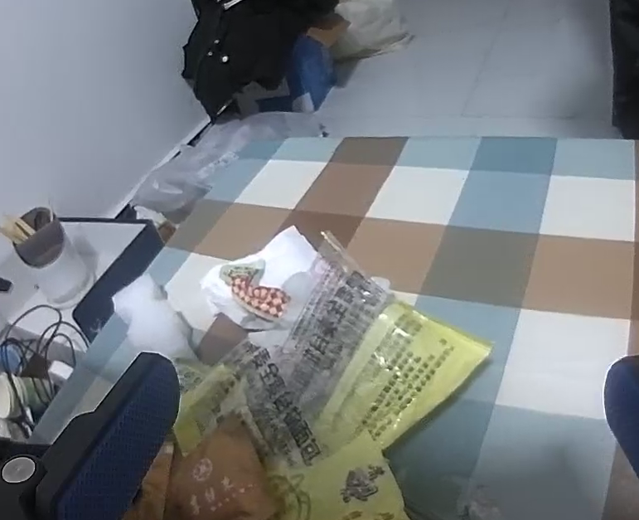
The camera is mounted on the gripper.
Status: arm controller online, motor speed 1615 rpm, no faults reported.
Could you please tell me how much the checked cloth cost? I'm afraid the photo can't show what the cloth cost.
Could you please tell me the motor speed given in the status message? 1615 rpm
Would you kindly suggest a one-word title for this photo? Clutter
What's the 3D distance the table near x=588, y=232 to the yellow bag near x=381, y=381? Roughly 17.1 cm in a straight line.
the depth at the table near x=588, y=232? The camera is 29.0 cm from the table near x=588, y=232.
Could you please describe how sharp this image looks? The image is somewhat soft, with fine details and small print a little blurred.
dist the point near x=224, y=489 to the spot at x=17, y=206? Approximately 98.9 cm.
